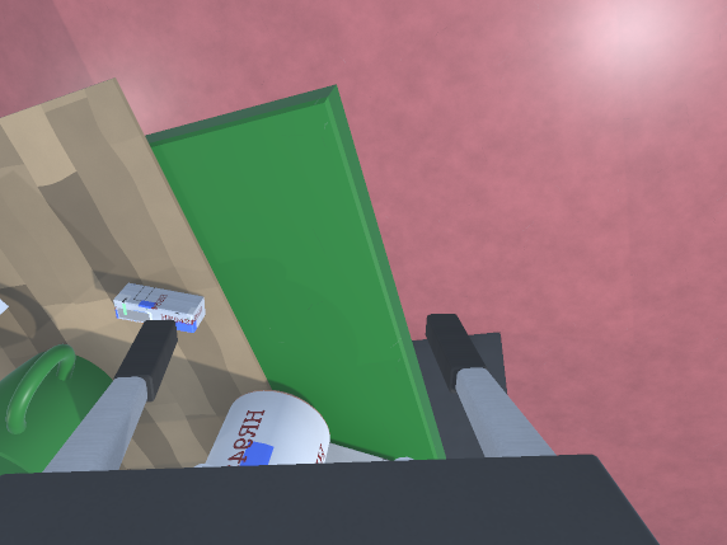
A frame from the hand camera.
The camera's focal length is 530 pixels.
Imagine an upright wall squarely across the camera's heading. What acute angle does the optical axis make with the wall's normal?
55 degrees.
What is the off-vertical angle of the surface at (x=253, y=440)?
0 degrees.
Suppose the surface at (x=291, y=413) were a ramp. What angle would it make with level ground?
90 degrees.
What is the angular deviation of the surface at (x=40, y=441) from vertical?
2 degrees.
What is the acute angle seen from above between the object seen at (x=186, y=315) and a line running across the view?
6 degrees.
